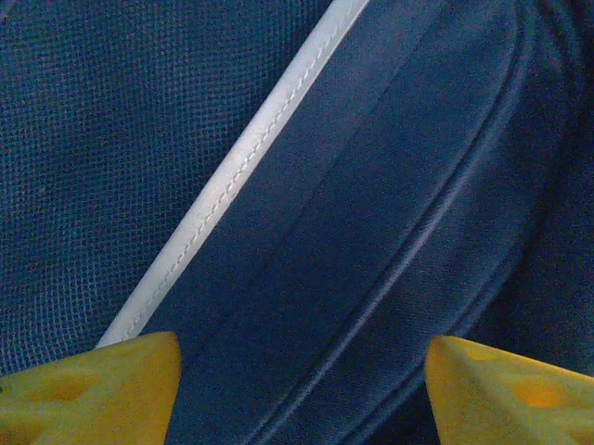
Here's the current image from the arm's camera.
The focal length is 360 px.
- Estimate the camera's range to point (x=468, y=99).
A. 12 millimetres
B. 52 millimetres
C. 25 millimetres
D. 107 millimetres
- D.
- Tell me which of point (x=455, y=247) and point (x=510, y=405) is more distant from the lens.
A. point (x=510, y=405)
B. point (x=455, y=247)
- B.
- What's the distance between point (x=502, y=95) and point (x=510, y=405)?
A. 28 millimetres
B. 85 millimetres
C. 16 millimetres
D. 49 millimetres
- B.
